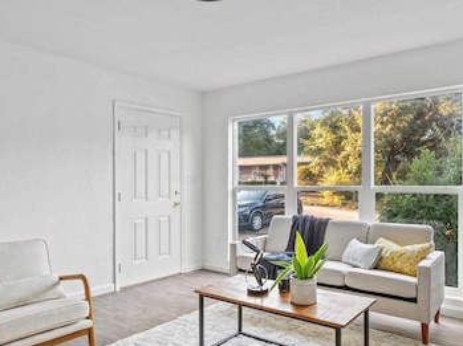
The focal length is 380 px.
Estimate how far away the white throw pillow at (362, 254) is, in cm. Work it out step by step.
Opposite edges: (344, 250), (378, 259)
Actual size ≈ 31.3 cm
Size in pixels = √((378 − 344)² + (259 − 250)²) = 35 px
Distance from the camera = focal length × actual size / size in pixels = 380 × 31.3 / 35 = 339.8 cm
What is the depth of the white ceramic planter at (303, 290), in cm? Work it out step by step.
Opposite edges: (303, 279), (303, 306)
Actual size ≈ 17.1 cm
Size in pixels = 306 − 279 = 27 px
Distance from the camera = focal length × actual size / size in pixels = 380 × 17.1 / 27 = 240.7 cm
